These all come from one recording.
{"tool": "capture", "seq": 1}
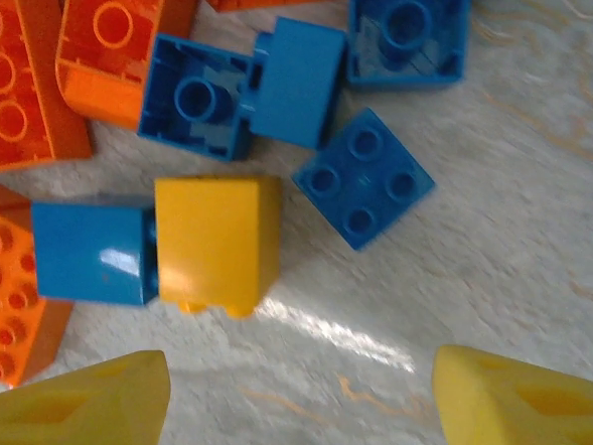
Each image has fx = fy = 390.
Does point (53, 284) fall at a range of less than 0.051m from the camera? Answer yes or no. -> No
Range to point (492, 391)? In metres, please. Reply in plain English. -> The camera sees point (492, 391) at a depth of 0.069m.
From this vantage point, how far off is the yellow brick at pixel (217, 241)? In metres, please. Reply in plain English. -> The estimated depth of the yellow brick at pixel (217, 241) from the camera is 0.115m.
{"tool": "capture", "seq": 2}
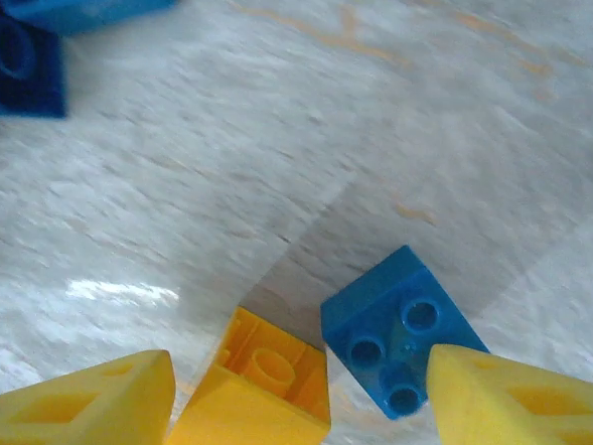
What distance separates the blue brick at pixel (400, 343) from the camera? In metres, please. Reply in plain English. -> From the viewpoint of this photo, the blue brick at pixel (400, 343) is 0.099m away.
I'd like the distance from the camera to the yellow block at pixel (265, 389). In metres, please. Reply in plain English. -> Judging by eye, the yellow block at pixel (265, 389) is 0.094m from the camera.
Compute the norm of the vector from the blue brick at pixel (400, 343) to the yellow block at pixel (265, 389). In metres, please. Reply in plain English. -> Between the blue brick at pixel (400, 343) and the yellow block at pixel (265, 389), the distance is 0.035m.
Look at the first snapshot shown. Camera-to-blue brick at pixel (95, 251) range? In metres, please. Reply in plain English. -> From where the picture was taken, the blue brick at pixel (95, 251) is about 0.122m away.
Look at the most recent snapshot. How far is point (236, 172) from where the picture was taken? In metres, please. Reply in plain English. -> The distance between the lens and point (236, 172) is 0.110m.
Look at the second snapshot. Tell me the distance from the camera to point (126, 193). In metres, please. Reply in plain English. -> Relative to the camera, point (126, 193) sits at a depth of 0.112m.
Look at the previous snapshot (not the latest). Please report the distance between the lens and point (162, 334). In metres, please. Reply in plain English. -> The photo places point (162, 334) at a depth of 0.159m.
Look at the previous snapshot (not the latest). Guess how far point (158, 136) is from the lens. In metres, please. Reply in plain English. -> Point (158, 136) has a depth from the camera of 0.122m.
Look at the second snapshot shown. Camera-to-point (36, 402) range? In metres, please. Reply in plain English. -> The depth of point (36, 402) is 0.069m.
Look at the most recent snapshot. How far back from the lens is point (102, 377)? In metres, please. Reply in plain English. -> Measured from the camera, point (102, 377) is 0.076m away.
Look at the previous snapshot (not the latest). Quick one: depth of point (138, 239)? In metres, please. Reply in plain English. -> The camera sees point (138, 239) at a depth of 0.119m.
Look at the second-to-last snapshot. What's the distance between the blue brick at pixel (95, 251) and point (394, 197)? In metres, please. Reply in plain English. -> Measured point to point, the blue brick at pixel (95, 251) and point (394, 197) are 0.093m apart.
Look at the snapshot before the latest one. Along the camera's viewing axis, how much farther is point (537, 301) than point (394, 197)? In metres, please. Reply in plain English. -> Point (537, 301) sits deeper in the scene than point (394, 197), by 0.022m.
